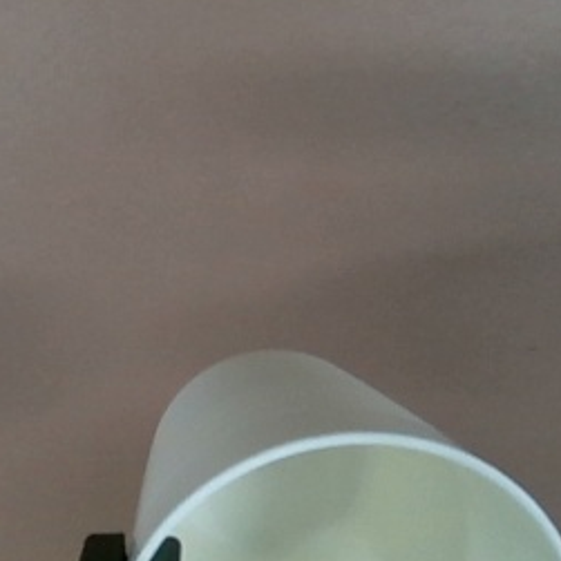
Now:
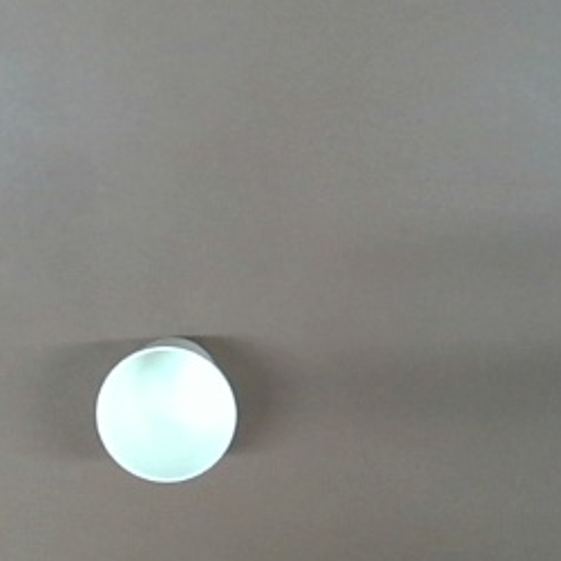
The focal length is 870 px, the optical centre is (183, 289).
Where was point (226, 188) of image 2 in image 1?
[66, 225]
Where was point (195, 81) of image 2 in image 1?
[11, 56]
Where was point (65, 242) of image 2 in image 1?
out of view
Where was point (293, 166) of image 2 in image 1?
[169, 191]
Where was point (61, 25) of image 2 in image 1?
out of view
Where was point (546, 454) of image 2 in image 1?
out of view
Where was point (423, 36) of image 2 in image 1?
out of view
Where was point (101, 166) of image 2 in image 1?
out of view
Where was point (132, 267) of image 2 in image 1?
out of view
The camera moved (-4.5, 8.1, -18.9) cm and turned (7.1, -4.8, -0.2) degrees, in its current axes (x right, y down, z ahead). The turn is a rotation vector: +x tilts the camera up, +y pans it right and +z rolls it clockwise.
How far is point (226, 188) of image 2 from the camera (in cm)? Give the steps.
In image 1: (66, 225)
Lens distortion: small
Without the rotation = (66, 225) rotated by (-7.1, 4.8, 0.2) degrees = (140, 333)
Disparity in y = 333 - 188 = 145 px
Pixels from centre = 333 - 289 = 44 px
Depth = (focal length * move down - pixels from centre * move ahead) / disparity = (870 * 8.1 - 44 * (-18.9)) / 145 = (7047 - (-831.6)) / 145 = 7878.6 / 145 = 54.3 cm
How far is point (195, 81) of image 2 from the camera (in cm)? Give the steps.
In image 1: (11, 56)
Lens distortion: small
Without the rotation = (11, 56) rotated by (-7.1, 4.8, 0.2) degrees = (90, 170)
Disparity in x = 90 - 195 = -105 px
Pixels from centre = 90 - 183 = -93 px
Depth = (focal length * move right - pixels from centre * move ahead) / disparity = (870 * (-4.5) - (-93) * (-18.9)) / (-105) = (-3915 - 1757.7) / (-105) = -5672.7 / (-105) = 54.0 cm
